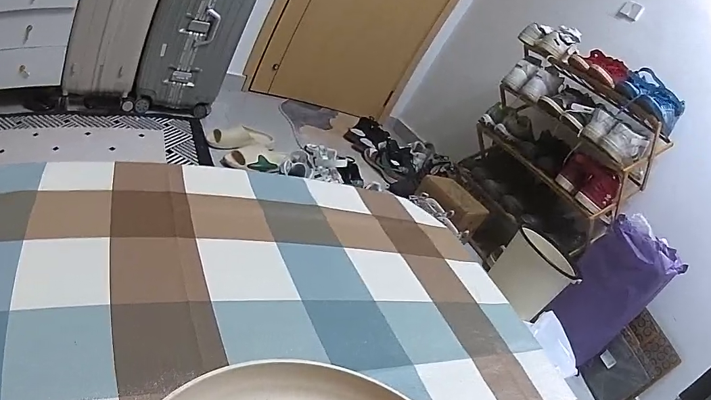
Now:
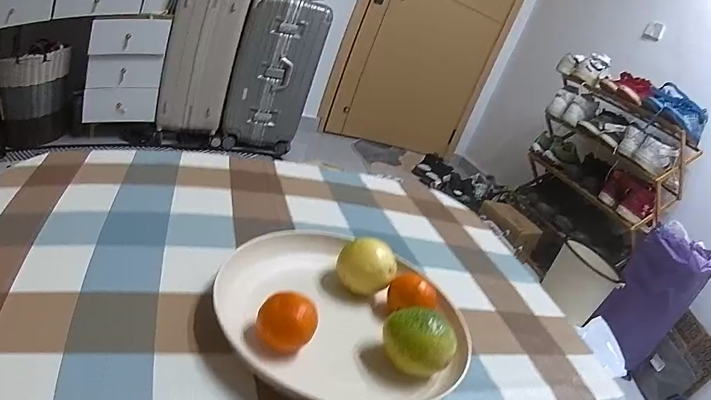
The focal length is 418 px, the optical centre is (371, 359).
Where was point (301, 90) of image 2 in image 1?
[227, 45]
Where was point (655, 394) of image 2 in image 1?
[602, 389]
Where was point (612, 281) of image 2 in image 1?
[569, 277]
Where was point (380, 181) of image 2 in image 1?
[332, 187]
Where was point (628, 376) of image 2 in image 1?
[578, 374]
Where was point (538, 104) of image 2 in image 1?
[493, 72]
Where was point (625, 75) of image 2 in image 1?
[596, 53]
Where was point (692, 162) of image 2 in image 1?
[661, 153]
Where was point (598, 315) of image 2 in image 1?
[549, 310]
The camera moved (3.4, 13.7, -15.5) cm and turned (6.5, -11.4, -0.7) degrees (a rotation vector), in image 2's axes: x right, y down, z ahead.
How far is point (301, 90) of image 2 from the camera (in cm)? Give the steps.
Same point in image 1: (227, 45)
Lens distortion: too large to triangulate
Estimated depth ~ 149.6 cm
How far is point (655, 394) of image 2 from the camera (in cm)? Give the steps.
Same point in image 1: (602, 389)
Lens distortion: too large to triangulate
Estimated depth ~ 128.4 cm
